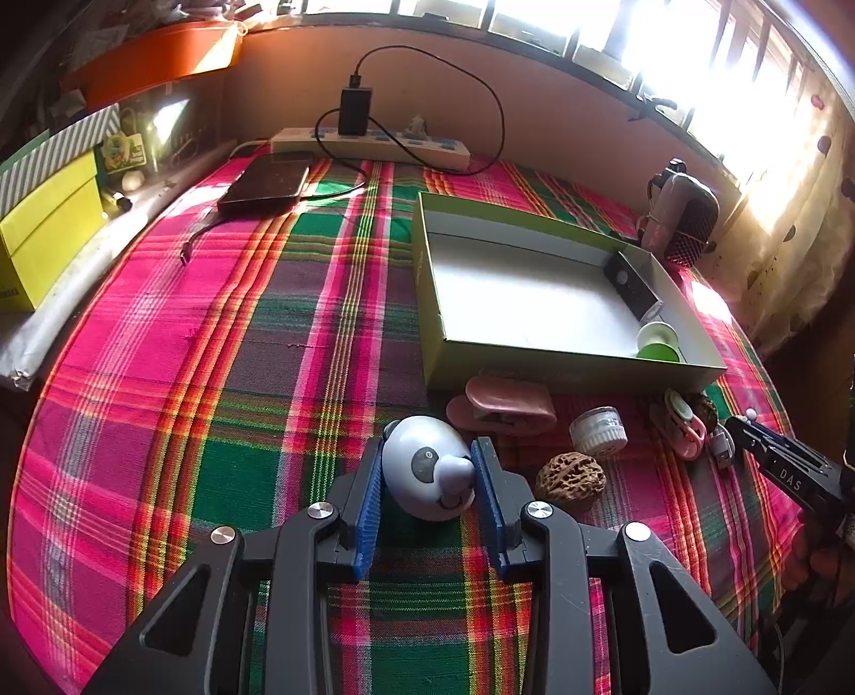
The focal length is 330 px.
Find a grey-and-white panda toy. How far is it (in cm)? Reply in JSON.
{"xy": [427, 473], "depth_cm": 10.3}
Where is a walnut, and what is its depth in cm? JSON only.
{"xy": [569, 480], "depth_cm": 11.7}
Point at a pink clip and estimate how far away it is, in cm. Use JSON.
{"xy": [507, 409], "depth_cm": 13.2}
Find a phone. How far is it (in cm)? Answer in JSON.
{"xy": [265, 185], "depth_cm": 24.1}
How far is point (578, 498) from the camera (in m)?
0.112
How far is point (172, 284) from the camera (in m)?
0.169
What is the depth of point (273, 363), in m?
0.151
